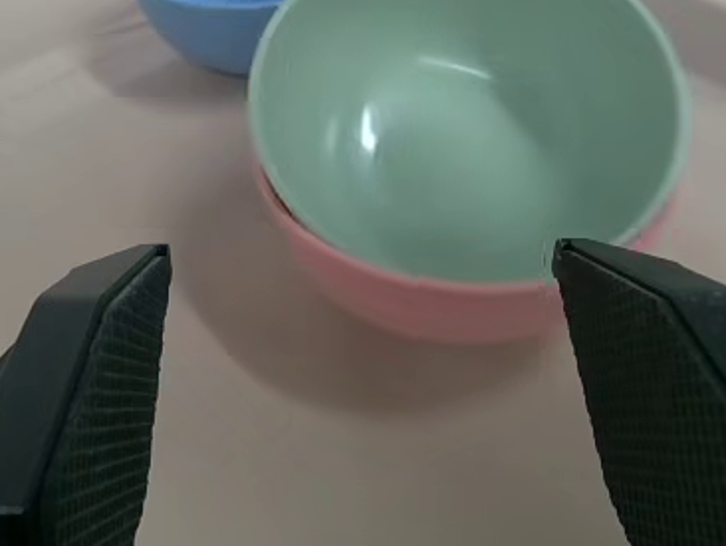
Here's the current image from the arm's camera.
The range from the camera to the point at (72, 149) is 12.3 inches.
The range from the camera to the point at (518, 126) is 10.4 inches.
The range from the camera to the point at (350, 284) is 8.5 inches.
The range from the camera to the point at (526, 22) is 10.1 inches.
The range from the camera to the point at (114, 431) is 2.9 inches.
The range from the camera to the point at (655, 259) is 3.6 inches.
